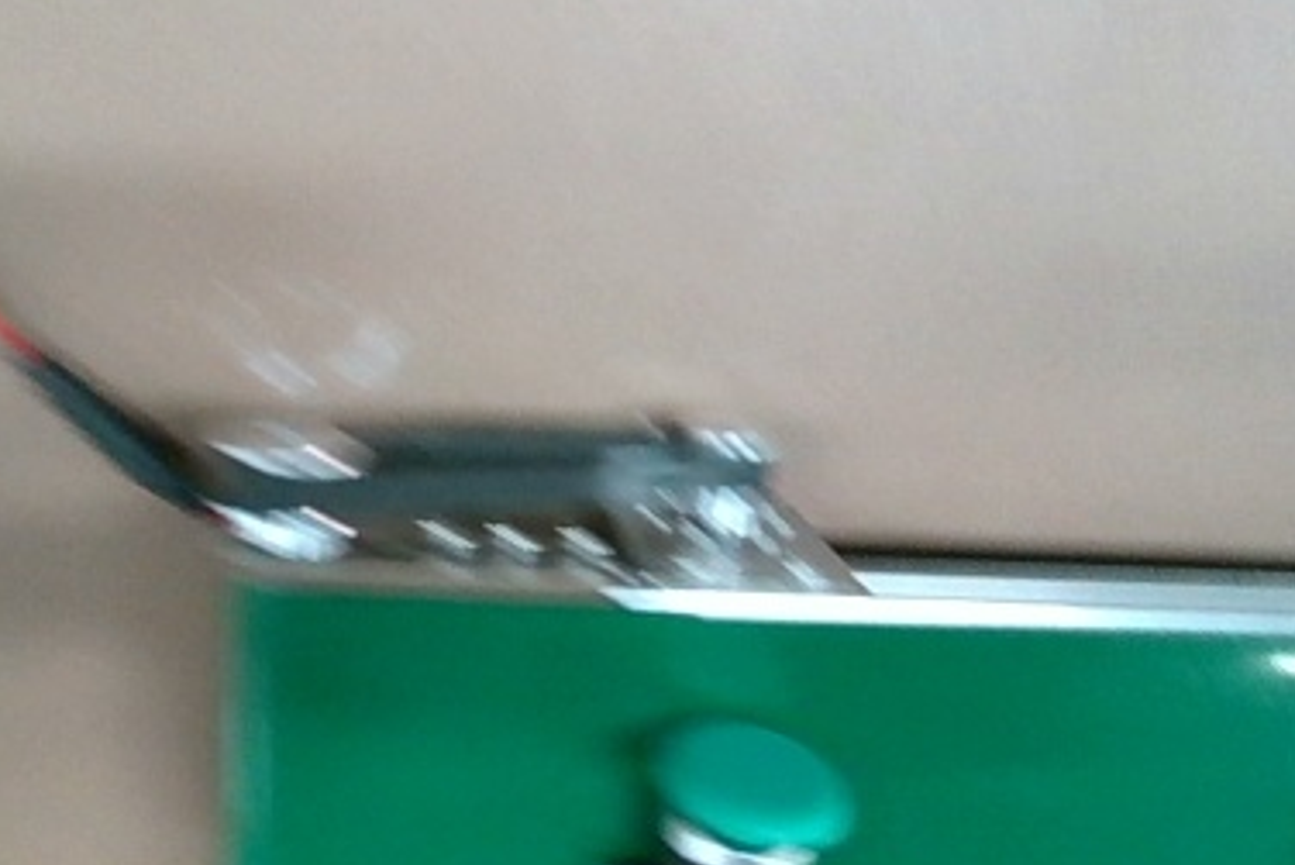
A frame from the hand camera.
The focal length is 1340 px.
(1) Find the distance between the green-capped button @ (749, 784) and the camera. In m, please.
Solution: 0.285
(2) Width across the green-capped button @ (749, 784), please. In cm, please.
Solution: 2.6
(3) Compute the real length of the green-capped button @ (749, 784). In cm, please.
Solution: 4.5
